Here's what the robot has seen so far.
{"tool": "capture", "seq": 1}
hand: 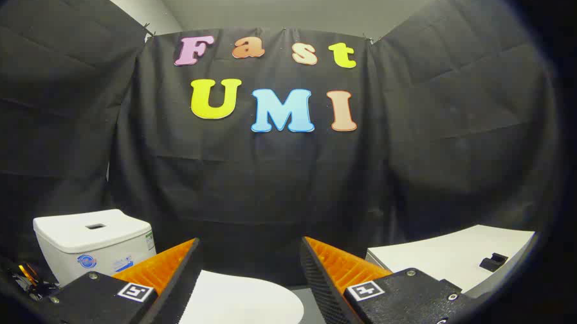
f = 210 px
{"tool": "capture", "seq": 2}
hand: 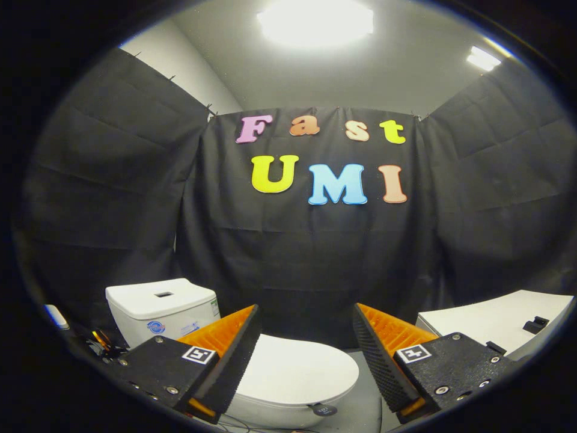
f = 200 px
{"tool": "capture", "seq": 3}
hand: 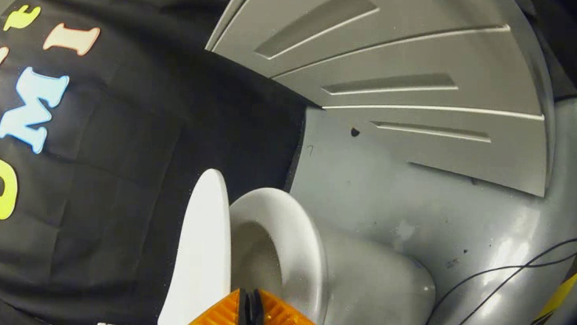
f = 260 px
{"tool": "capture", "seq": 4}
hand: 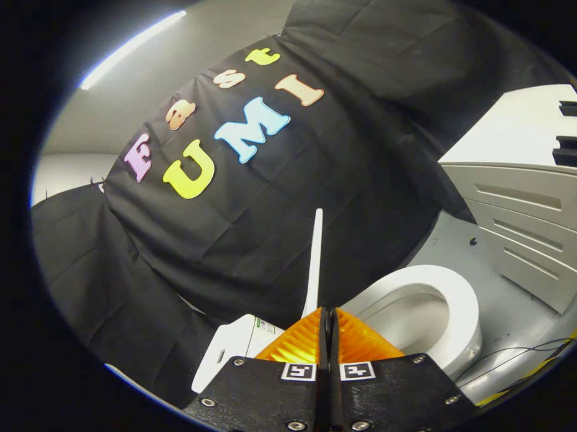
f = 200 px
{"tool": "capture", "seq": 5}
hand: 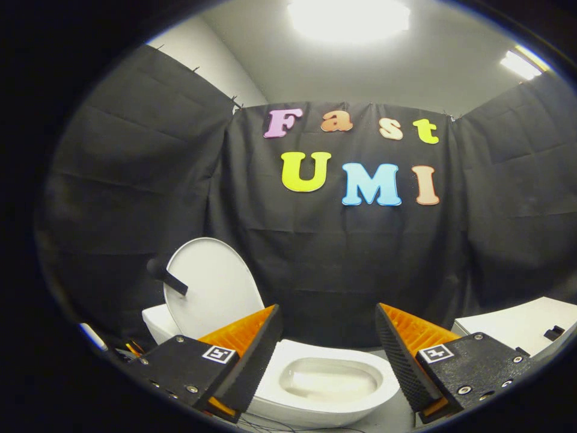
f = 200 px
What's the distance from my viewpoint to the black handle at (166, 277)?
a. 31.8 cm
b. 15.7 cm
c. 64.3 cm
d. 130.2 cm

a

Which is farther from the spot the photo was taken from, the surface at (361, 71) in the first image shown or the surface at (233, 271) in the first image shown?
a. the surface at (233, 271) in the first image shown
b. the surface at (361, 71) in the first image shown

b

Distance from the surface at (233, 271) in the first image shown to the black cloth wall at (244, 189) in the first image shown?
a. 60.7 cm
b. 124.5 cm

a

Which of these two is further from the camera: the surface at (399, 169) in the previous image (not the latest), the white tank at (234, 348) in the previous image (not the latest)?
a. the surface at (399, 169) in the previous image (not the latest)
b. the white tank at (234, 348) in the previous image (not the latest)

a

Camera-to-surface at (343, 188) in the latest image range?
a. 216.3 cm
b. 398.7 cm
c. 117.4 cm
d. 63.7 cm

c

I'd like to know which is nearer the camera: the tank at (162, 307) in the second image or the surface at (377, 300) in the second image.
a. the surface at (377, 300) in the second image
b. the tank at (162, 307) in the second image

b

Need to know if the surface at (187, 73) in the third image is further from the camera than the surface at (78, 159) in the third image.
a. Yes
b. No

a

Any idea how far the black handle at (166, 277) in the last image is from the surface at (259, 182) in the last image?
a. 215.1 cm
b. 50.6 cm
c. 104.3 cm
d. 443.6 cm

c

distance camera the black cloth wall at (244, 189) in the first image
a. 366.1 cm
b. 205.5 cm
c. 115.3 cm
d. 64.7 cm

c

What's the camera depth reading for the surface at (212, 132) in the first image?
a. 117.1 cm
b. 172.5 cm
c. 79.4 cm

a

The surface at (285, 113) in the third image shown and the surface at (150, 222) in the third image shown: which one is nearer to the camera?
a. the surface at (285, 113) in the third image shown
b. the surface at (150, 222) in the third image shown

b

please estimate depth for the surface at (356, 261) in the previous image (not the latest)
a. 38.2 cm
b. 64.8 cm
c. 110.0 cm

c

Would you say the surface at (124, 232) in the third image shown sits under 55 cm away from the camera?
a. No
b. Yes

a

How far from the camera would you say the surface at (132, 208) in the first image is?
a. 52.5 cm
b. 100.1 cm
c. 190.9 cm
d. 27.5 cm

b

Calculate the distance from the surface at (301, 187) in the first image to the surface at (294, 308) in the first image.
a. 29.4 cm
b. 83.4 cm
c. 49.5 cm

b

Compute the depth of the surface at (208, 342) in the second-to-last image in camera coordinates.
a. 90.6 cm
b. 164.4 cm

a

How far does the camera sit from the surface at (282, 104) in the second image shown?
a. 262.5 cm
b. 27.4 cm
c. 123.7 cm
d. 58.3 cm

a

